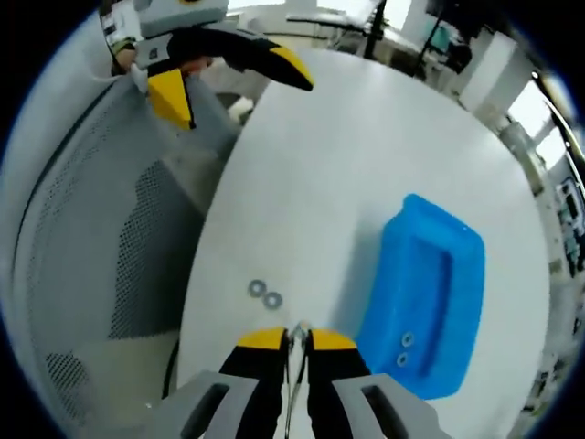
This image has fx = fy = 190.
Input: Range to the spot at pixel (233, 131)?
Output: 0.214 m
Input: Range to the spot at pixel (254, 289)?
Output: 0.161 m
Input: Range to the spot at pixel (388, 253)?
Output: 0.160 m
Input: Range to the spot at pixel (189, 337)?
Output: 0.141 m
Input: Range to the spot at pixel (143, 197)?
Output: 0.154 m
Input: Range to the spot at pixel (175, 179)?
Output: 0.182 m
